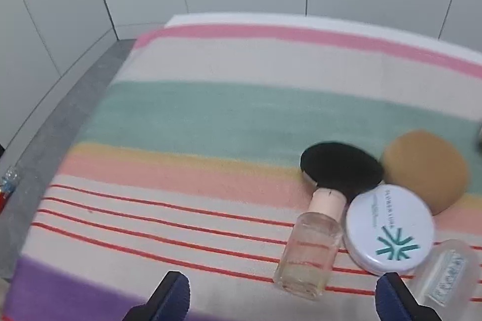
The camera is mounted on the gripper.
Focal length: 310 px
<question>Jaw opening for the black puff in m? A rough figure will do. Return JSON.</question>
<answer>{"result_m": 0.05}</answer>
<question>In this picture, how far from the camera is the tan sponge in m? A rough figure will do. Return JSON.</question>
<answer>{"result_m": 0.19}</answer>
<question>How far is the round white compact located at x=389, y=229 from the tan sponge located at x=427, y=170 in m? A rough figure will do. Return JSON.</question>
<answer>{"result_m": 0.06}</answer>
